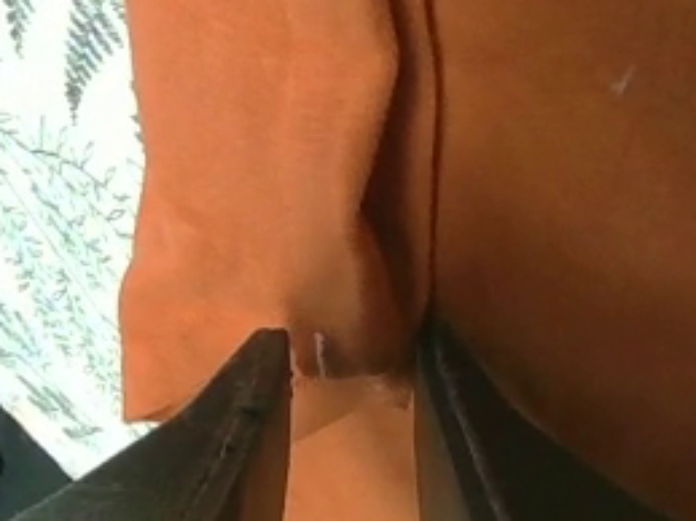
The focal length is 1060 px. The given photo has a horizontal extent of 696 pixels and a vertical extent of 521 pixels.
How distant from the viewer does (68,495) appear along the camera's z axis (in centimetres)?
8.8

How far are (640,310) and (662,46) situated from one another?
0.030 metres

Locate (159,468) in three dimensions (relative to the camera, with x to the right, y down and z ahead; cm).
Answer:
(-1.6, 1.8, 9.3)

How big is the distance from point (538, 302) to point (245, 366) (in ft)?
0.116

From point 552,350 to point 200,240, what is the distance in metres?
0.061

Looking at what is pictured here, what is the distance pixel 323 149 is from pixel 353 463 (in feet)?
0.206

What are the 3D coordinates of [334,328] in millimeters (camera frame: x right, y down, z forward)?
(-2, 9, 142)

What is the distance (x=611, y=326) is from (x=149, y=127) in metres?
0.080

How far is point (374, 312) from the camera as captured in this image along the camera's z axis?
13.7 cm

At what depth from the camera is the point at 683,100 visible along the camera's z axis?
98 mm

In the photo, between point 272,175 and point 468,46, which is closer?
point 468,46

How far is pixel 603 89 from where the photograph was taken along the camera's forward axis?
0.105 metres

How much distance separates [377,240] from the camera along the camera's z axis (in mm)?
135

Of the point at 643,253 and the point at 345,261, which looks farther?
the point at 345,261

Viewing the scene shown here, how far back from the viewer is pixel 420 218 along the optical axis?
131 millimetres

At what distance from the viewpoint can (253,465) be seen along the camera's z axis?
0.109 metres

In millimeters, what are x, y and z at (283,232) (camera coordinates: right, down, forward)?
(-9, -4, 142)

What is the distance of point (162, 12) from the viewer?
0.461 ft

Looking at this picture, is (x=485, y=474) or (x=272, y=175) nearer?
(x=485, y=474)

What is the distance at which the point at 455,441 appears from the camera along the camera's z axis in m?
0.105

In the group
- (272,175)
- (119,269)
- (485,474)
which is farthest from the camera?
(119,269)

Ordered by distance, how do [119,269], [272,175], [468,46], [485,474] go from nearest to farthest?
[485,474] → [468,46] → [272,175] → [119,269]

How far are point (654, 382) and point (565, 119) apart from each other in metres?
0.031
